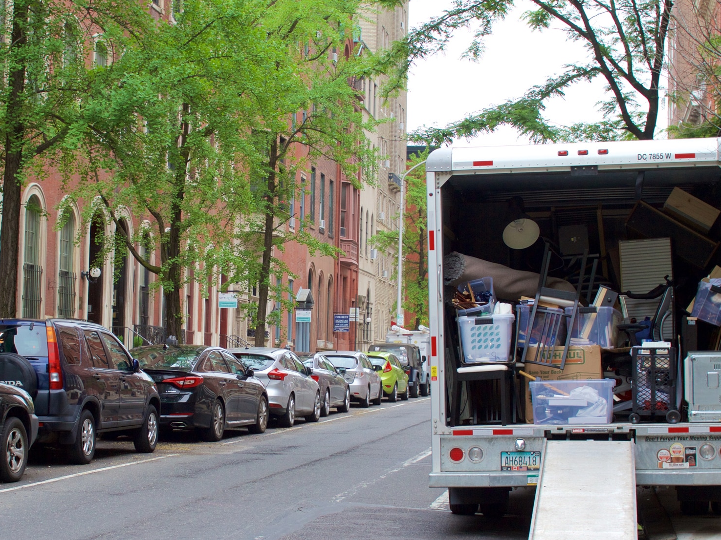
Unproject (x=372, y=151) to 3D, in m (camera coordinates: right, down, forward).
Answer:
(0.36, -3.71, 35.49)

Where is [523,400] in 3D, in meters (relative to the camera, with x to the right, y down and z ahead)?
(1.45, 1.16, 10.17)

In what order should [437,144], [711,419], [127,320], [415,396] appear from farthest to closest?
[415,396], [127,320], [437,144], [711,419]

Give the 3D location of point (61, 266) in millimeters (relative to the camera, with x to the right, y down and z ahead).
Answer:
(-7549, -94, 28413)

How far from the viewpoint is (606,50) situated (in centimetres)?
1742

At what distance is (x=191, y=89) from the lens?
1870 centimetres

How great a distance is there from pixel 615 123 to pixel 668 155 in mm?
9816

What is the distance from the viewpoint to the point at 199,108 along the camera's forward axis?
66.3 ft

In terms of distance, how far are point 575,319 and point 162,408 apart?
913cm

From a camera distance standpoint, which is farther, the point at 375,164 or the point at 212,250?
the point at 375,164

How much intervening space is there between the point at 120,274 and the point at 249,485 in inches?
817

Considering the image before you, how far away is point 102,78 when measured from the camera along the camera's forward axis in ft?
57.7

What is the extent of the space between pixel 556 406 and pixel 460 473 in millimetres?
1042

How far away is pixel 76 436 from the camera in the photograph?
13892mm

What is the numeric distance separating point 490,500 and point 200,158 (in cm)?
1529

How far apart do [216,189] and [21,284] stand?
497 cm

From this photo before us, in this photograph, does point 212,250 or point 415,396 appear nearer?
point 212,250

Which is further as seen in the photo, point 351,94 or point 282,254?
point 282,254

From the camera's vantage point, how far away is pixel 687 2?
491 inches

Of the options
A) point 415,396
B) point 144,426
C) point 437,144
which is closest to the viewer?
point 144,426

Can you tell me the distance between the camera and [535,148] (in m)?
9.58

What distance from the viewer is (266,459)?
1571cm

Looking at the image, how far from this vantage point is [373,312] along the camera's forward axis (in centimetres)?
7267
